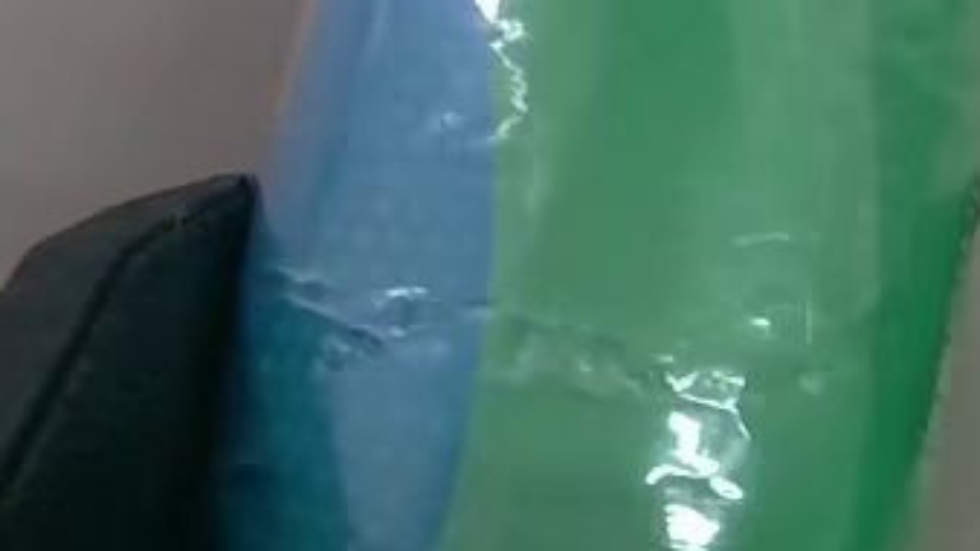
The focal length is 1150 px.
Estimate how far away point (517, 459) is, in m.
0.069
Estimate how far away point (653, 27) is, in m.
0.073
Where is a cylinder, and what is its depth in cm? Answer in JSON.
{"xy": [650, 285], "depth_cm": 7.0}
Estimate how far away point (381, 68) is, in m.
0.078
